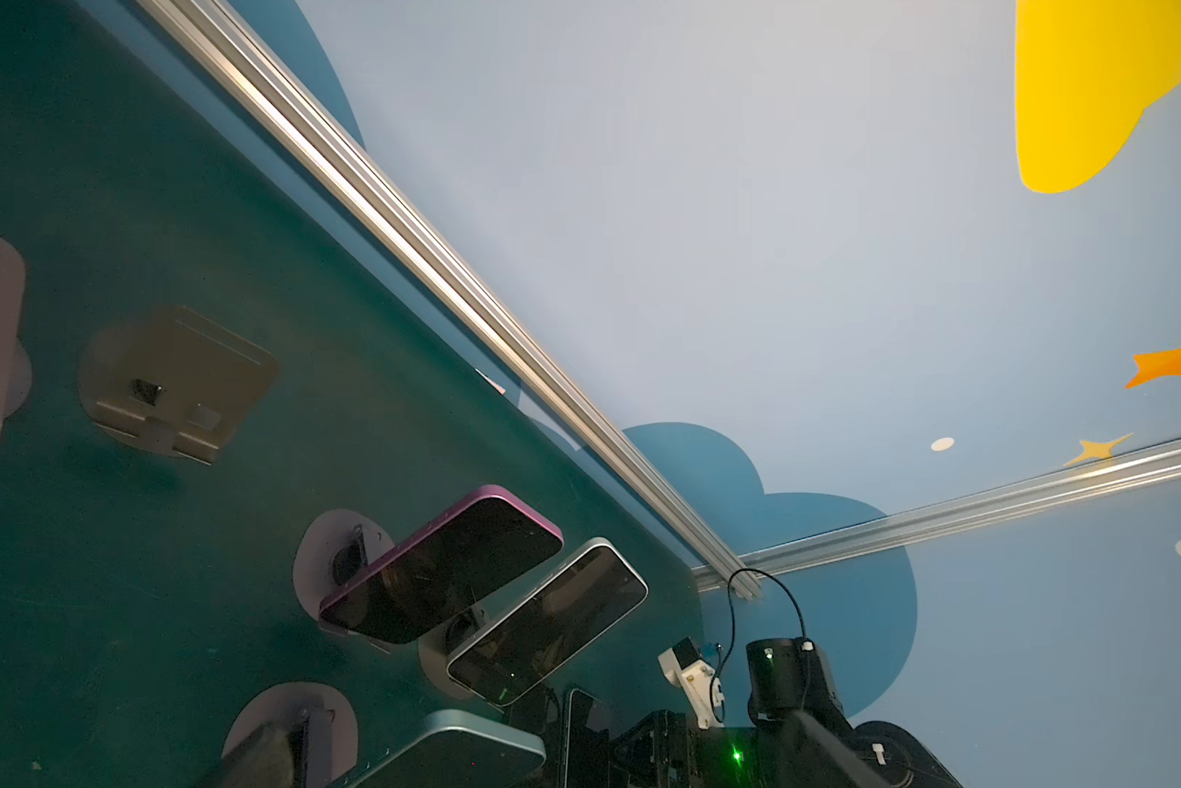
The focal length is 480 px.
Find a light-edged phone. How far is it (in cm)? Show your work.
Position in the image: (595, 589)
Endpoints: (470, 689), (626, 562)
Apparent span = √((626 - 470)² + (689 - 562)²) = 201 px
Real span ≈ 14.1 cm
Distance = focal length · real span / apparent span = 480 · 14.1 / 201 = 33.7 cm
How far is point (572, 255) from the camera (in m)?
0.455
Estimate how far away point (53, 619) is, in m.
0.228
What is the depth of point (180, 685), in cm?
25.7
